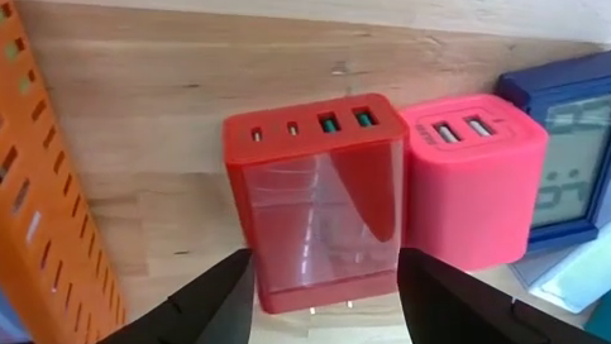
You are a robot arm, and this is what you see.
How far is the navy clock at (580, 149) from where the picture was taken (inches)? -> The navy clock at (580, 149) sits about 4.8 in away.
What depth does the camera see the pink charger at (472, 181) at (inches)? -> 3.9 in from the camera.
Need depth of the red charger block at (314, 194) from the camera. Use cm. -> Roughly 10.1 cm from the viewpoint.
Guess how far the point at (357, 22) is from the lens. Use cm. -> 10.2 cm or so.
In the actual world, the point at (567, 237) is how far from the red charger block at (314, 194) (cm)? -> About 9.4 cm apart.
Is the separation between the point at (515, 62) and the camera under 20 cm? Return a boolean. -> true
